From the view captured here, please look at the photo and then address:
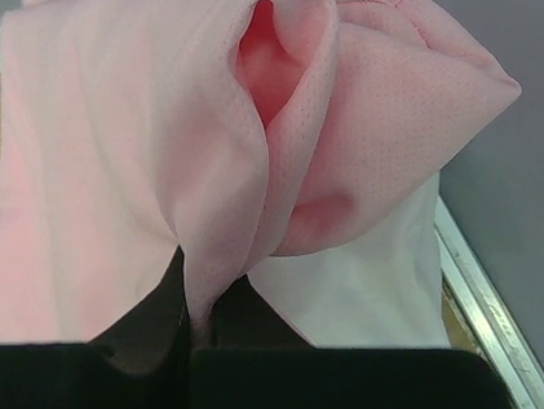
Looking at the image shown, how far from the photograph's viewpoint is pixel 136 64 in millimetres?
139

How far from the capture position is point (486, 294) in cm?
33.0

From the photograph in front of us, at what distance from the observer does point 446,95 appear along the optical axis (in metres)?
0.122

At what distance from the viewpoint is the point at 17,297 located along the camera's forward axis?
0.199 metres

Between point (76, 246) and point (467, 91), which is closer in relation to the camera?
point (467, 91)

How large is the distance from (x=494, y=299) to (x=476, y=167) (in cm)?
10.4

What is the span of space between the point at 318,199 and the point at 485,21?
0.113 m

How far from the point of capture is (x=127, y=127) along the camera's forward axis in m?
0.146

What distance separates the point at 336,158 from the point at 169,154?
1.68 inches

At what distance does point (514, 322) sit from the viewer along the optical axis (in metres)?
0.332

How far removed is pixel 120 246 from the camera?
0.556 ft

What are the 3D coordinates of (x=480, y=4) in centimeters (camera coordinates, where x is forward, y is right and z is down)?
(19.2, 7.7, -7.5)

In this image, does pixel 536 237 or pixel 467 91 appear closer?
pixel 467 91

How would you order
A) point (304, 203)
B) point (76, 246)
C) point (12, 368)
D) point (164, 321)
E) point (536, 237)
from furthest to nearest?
point (536, 237), point (76, 246), point (304, 203), point (164, 321), point (12, 368)

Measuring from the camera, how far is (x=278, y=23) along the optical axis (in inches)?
4.21

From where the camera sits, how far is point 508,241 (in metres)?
0.282

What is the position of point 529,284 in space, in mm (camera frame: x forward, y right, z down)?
(288, 139, 43)

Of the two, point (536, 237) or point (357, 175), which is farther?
point (536, 237)

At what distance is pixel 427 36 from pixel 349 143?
0.123ft

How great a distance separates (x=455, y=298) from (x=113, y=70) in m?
0.257

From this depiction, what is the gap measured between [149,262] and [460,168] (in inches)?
7.78

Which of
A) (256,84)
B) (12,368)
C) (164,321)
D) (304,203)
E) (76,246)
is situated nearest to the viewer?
(12,368)

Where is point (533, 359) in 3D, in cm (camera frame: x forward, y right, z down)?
(33.1, 16.2, 9.6)
